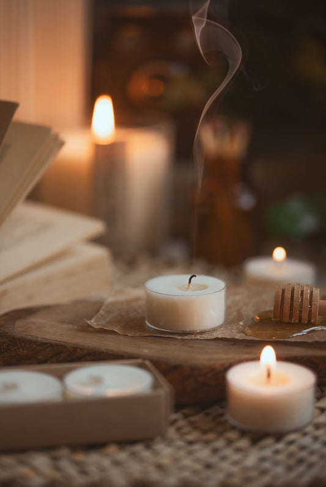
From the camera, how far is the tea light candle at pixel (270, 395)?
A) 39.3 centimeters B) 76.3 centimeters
A
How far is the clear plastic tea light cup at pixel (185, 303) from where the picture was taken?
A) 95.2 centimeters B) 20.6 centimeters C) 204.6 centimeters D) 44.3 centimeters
D
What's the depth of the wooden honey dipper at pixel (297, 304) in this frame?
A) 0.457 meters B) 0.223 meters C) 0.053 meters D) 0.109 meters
A
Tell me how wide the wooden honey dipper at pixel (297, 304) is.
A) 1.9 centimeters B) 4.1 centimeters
A
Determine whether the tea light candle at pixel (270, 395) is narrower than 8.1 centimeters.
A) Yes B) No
A
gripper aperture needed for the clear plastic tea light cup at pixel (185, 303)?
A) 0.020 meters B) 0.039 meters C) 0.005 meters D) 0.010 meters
B
